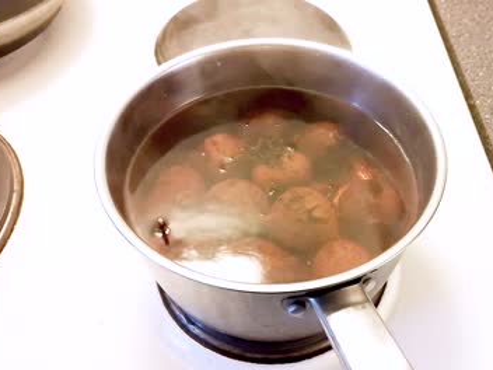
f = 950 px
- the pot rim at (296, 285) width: 0.200 m
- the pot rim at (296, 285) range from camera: 0.529 m
